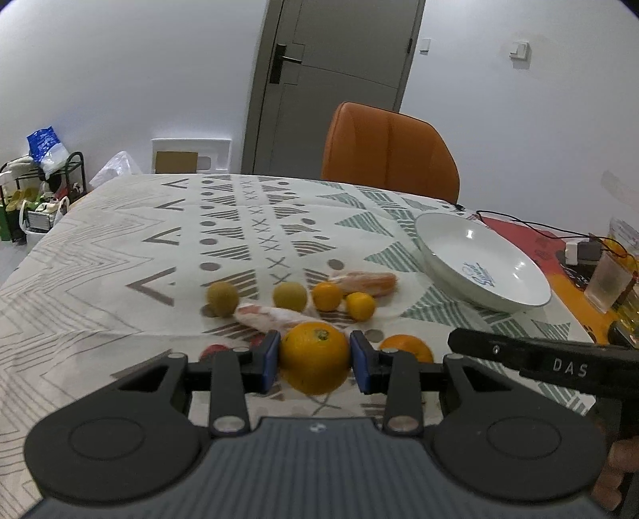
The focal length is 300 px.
Checking: how far is the spot at x=429, y=202 from my camera right now? Tell me briefly.
574 mm, roughly.
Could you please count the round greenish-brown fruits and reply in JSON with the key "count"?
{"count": 2}
the large round orange at x=314, y=357 vs the patterned-cloth worktop at x=100, y=256, which is further away
Answer in a sentence.
The patterned-cloth worktop sits farther back.
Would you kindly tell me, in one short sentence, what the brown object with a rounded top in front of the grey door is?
It is the back of a chair.
What's the depth of the spot at x=200, y=270 in this frame? Answer in a sentence.
That's 246 mm.
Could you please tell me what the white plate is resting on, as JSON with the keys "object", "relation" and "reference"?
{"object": "white plate", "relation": "on", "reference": "patterned tablecloth"}
The spot at x=124, y=363 is it farther from camera than the spot at x=231, y=219? Reply YES or NO.
NO.
